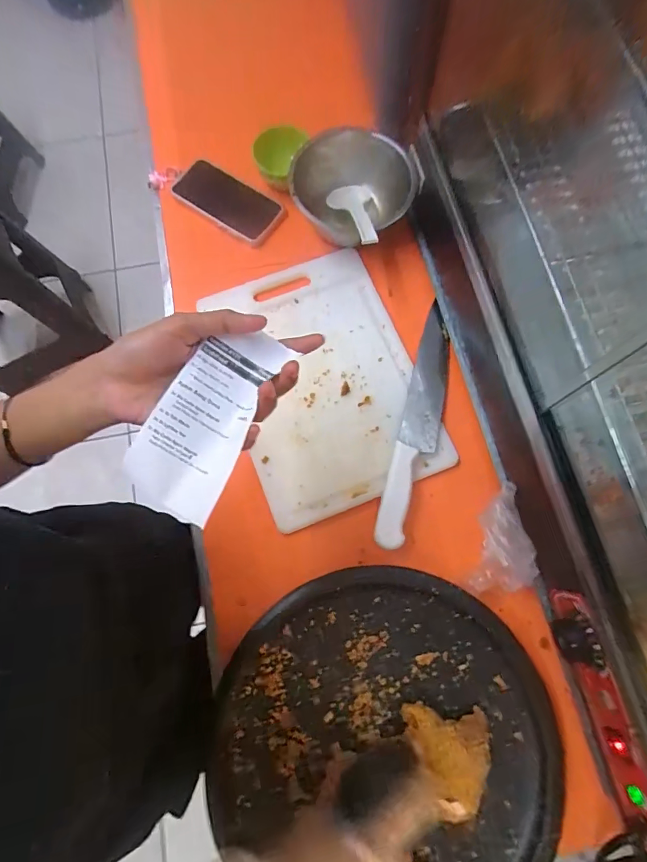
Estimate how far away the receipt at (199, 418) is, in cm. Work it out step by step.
Opposite edges: (259, 331), (160, 512)
Real size: about 14.7 cm
Size in pixels = sqrt((259 - 160)^2 + (512 - 331)^2) = 206 px
Focal length: about 440 px
Depth = focal length * real size / size in pixels = 440 * 14.7 / 206 = 31.4 cm
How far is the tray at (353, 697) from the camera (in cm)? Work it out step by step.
Opposite edges: (208, 754), (564, 754)
Real size: about 36.0 cm
Size in pixels = 564 - 208 = 356 px
Depth = focal length * real size / size in pixels = 440 * 36.0 / 356 = 44.5 cm
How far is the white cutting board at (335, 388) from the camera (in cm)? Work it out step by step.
Opposite edges: (281, 271), (363, 503)
Real size: about 33.0 cm
Size in pixels = sqrt((363 - 281)^2 + (503 - 271)^2) = 246 px
Depth = focal length * real size / size in pixels = 440 * 33.0 / 246 = 59.0 cm
